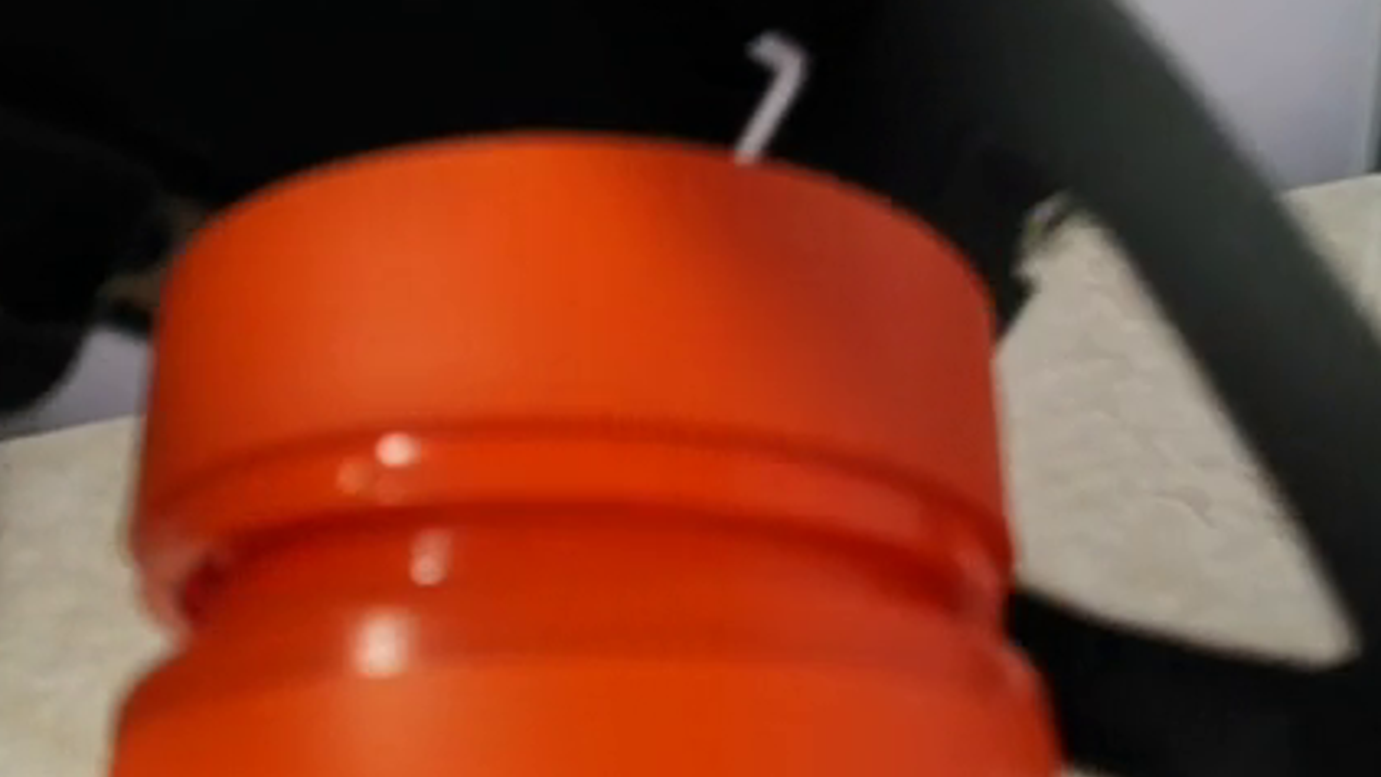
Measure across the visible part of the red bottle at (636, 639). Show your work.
Physical span: about 3.9 cm
Opposite edges: (184, 639), (1003, 639)
Span in the image = 1003 - 184 = 819 px
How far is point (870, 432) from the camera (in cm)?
7.6
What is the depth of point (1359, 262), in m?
0.67
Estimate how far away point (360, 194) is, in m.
0.08
